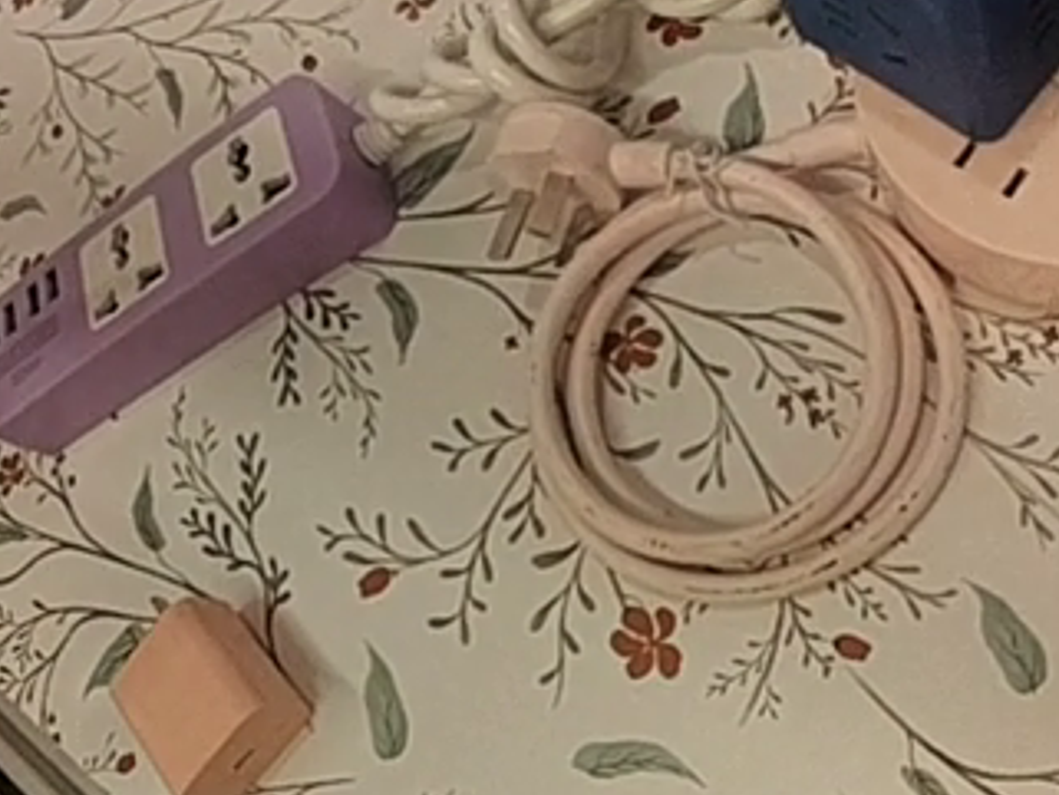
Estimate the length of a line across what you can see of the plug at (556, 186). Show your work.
Actual span ~ 3.5 cm
Opposite edges: (555, 244), (559, 102)
Apparent span = sqrt((559 - 555)**2 + (244 - 102)**2) = 142 px
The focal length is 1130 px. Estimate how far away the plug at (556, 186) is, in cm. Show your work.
Distance from the camera = focal length * actual span / apparent span = 1130 * 3.5 / 142 = 27.9 cm
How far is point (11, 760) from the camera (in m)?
0.350
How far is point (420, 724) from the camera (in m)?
0.282
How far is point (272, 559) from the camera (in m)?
0.315
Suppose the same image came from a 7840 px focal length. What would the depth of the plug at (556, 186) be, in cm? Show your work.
Distance from the camera = focal length * actual span / apparent span = 7840 * 3.5 / 142 = 193.2 cm
